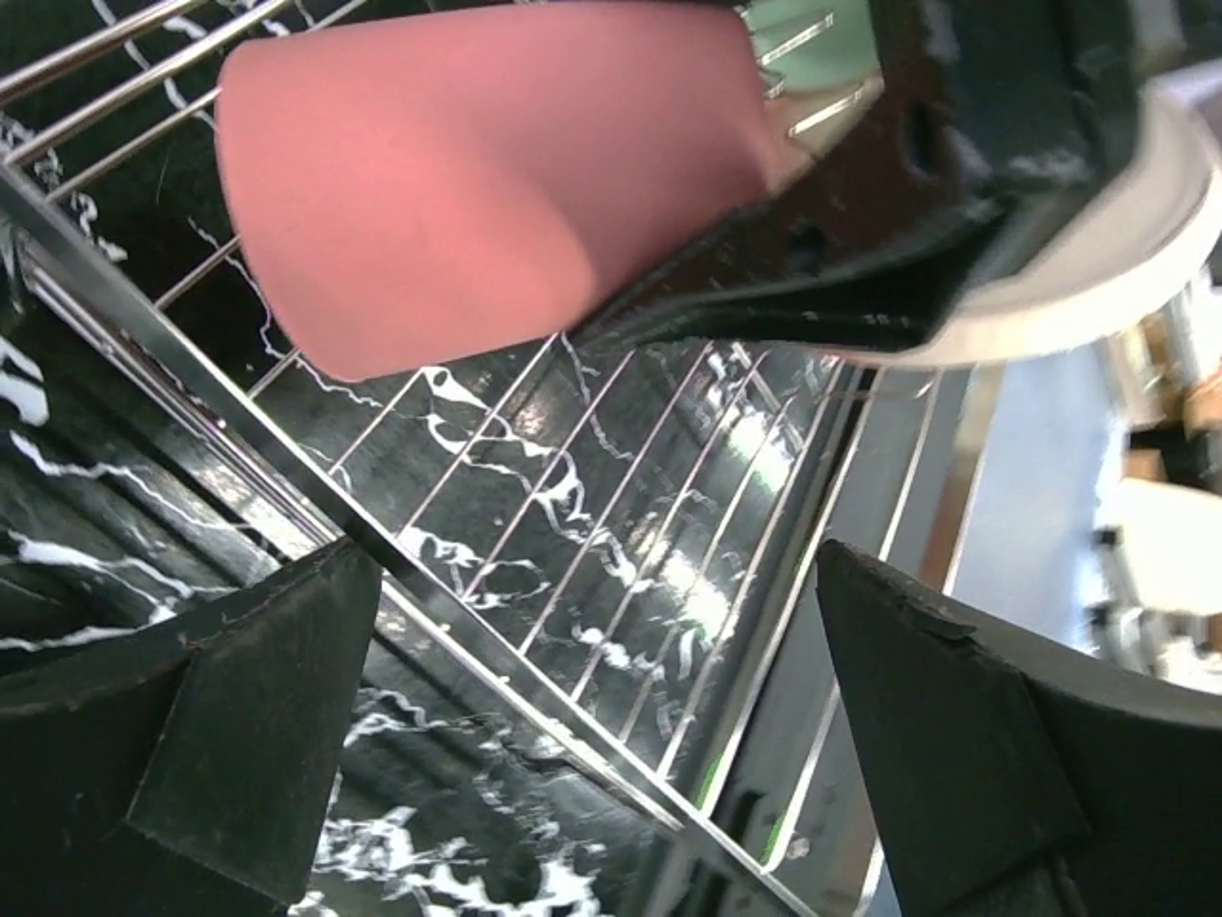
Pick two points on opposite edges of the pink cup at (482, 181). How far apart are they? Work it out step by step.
True size ≈ 10.9 cm
Edge pixels: (234, 221), (782, 133)
Apparent size = √((782 - 234)² + (221 - 133)²) = 555 px
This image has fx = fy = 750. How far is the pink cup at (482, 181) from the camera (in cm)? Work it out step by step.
Depth = focal length × true size / apparent size = 750 × 10.9 / 555 = 14.7 cm
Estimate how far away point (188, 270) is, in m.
0.213
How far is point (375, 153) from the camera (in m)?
0.138
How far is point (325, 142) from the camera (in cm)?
13.8
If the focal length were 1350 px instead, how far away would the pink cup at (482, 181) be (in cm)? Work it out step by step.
Depth = focal length × true size / apparent size = 1350 × 10.9 / 555 = 26.5 cm
